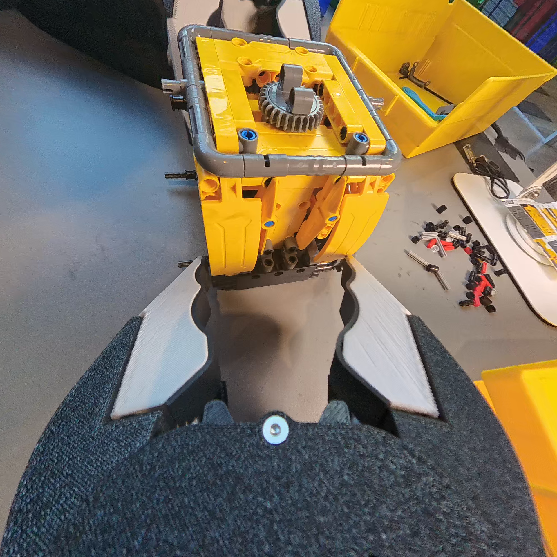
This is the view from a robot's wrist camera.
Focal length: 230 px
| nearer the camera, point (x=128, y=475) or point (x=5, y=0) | point (x=128, y=475) |
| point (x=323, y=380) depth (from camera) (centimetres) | 16.0 |
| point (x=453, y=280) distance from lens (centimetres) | 24.2 |
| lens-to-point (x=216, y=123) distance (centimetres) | 8.6 |
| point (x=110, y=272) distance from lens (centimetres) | 15.1 |
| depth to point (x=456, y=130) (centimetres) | 31.8 |
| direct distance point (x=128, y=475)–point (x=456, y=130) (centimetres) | 45.3 |
